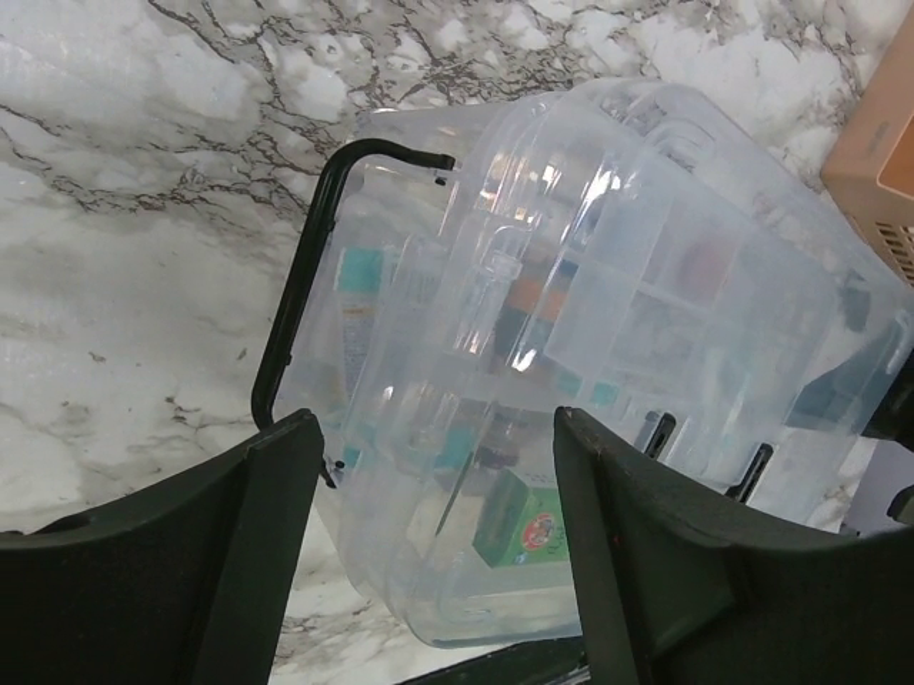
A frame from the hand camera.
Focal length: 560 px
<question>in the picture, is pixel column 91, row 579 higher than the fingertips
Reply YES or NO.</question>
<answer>NO.</answer>
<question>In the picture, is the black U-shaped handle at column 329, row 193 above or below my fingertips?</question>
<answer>Above.</answer>
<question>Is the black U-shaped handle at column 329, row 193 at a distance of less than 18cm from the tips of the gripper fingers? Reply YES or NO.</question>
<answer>YES.</answer>
